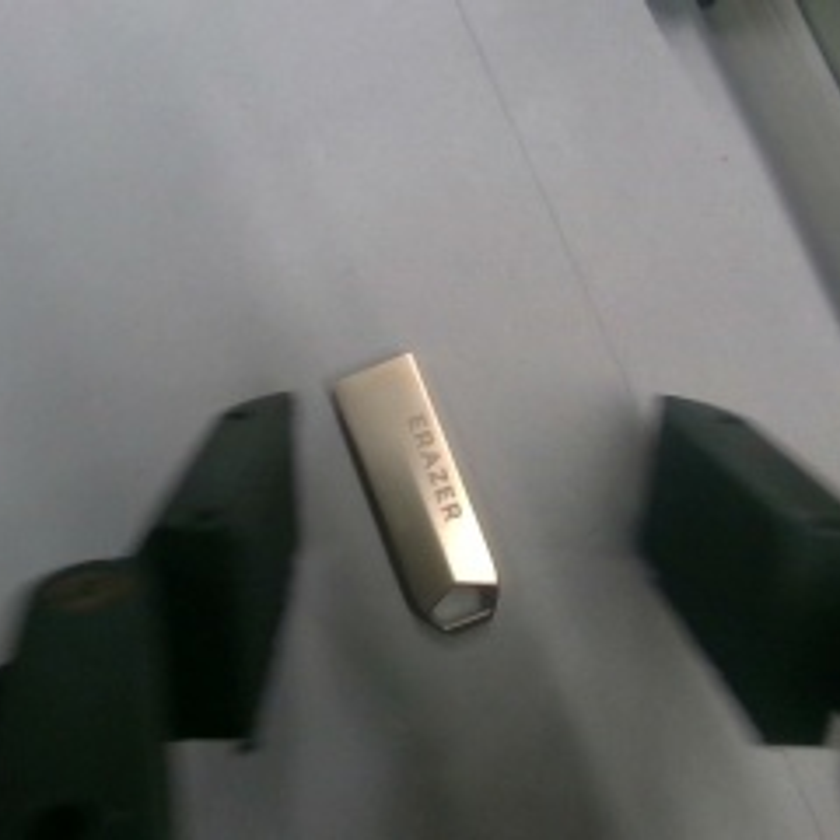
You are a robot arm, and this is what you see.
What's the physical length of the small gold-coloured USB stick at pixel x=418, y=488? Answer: approx. 4cm
